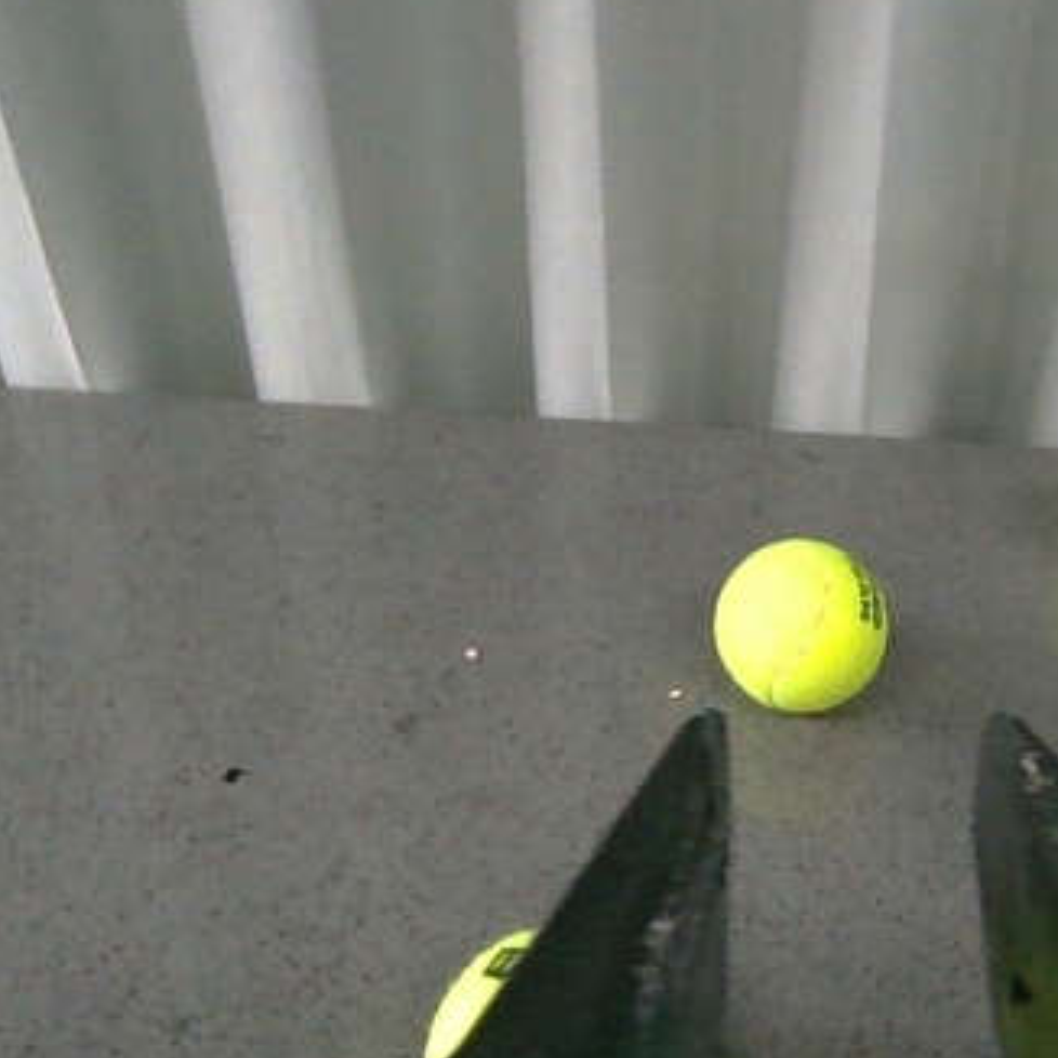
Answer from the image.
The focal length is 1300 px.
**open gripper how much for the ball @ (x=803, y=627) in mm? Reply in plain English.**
Close to 65 mm.

